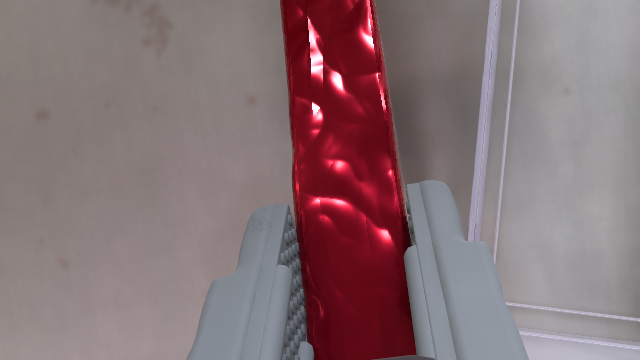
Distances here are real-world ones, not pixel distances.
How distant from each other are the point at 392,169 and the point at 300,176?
24mm

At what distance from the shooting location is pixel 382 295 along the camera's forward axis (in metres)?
0.144

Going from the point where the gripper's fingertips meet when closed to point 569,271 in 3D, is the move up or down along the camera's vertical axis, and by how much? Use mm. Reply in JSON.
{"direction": "down", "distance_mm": 20}

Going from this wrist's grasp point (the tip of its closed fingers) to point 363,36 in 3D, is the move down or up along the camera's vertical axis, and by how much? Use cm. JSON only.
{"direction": "up", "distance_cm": 5.6}

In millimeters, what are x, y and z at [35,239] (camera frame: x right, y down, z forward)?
(-126, 26, 265)

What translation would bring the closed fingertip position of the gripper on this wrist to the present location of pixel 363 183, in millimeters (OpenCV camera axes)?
(2, -14, -1)

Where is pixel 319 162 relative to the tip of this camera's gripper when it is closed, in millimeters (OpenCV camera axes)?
(-10, -20, 2)

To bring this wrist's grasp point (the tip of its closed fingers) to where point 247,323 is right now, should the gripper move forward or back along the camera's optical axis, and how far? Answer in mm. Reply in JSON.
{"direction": "back", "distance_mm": 45}

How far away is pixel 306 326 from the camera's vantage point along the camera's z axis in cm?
14.7

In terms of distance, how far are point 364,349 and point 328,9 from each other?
98 mm

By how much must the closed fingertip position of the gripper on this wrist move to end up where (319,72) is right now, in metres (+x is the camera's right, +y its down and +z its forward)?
(-0.010, -0.046, 0.013)

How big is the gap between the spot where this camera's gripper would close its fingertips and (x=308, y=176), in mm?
21

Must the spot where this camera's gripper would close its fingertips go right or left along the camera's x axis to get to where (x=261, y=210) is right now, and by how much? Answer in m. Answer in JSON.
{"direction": "left", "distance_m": 0.024}

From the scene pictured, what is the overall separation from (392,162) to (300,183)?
2.5cm

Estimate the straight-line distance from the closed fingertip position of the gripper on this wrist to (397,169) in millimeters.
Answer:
21

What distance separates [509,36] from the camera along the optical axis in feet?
0.779

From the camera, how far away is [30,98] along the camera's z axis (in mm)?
268

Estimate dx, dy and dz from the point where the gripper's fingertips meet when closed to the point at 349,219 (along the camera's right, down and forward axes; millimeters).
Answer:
(-2, -5, -5)

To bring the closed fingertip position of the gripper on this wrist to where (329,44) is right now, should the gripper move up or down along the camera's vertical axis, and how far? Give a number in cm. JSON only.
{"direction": "up", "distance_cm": 5.5}

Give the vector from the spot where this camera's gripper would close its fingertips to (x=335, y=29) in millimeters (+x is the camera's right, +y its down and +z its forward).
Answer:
(-5, -59, 18)
